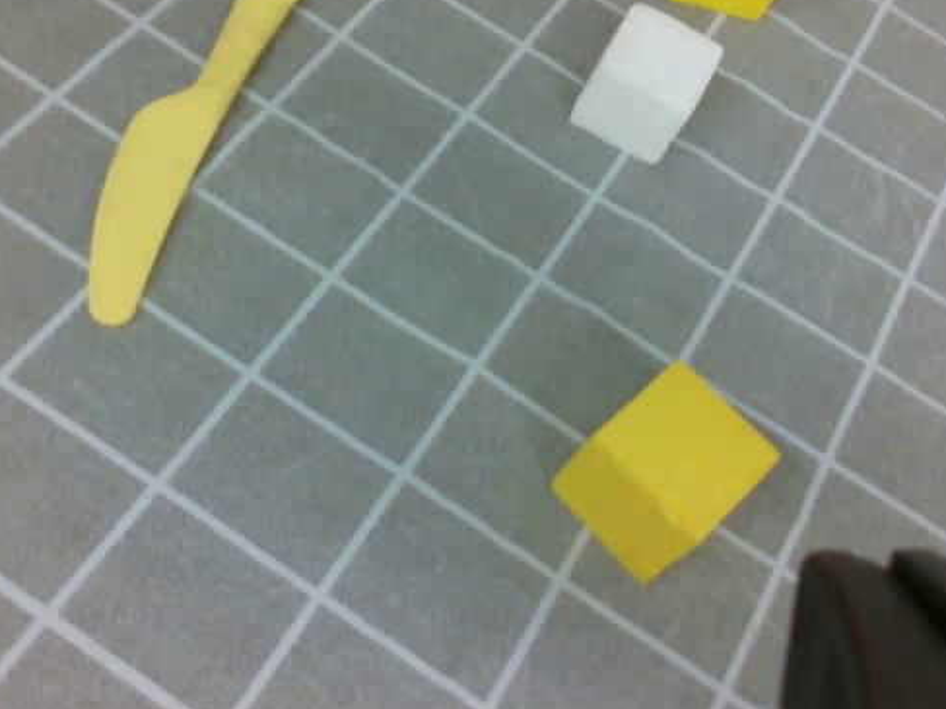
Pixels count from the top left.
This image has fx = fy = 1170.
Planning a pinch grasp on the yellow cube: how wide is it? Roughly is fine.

47 mm

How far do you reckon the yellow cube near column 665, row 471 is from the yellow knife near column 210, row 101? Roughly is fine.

169 mm

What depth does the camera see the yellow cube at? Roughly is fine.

279 mm

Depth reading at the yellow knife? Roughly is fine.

345 mm

